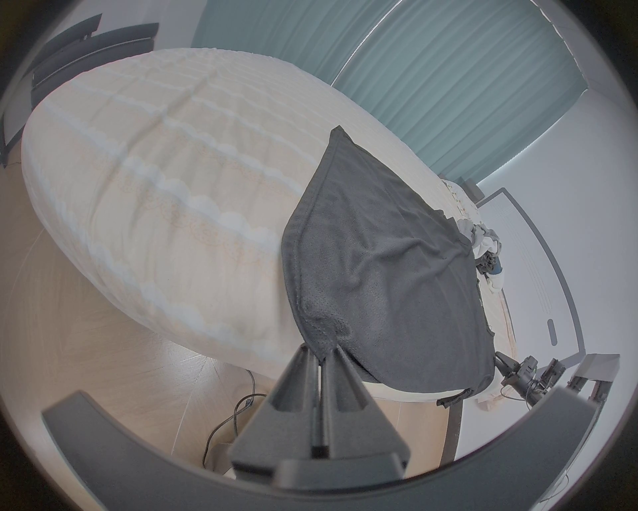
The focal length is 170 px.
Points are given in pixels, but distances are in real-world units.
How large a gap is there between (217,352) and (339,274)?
116 millimetres

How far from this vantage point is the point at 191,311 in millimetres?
93

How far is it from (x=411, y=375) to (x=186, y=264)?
228 mm

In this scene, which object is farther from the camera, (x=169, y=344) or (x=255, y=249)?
(x=169, y=344)

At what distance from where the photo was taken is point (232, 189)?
5.28 inches

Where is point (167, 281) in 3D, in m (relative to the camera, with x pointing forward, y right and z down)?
(0.089, -0.098, 0.017)

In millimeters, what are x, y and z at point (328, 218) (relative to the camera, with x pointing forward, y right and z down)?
(168, 10, -36)

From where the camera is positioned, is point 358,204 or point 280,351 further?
point 358,204

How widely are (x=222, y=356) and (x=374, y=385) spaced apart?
131mm

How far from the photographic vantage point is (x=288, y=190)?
0.549ft

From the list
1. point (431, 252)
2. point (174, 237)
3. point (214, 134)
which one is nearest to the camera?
point (174, 237)

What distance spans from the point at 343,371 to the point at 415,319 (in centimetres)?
16.1

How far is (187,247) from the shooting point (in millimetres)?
100

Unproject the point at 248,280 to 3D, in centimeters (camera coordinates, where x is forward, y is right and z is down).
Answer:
(11.2, -4.8, 1.7)

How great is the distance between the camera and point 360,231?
18.6cm

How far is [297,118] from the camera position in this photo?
0.27 meters

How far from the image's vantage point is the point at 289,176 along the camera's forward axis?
0.18 meters

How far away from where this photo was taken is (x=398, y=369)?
14.1cm

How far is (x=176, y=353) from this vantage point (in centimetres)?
33.0

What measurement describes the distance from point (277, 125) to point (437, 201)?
0.66 metres

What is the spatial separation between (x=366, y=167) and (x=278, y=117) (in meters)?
0.17

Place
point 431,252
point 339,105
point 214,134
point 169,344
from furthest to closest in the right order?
point 339,105, point 169,344, point 431,252, point 214,134

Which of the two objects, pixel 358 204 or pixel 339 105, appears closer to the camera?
pixel 358 204
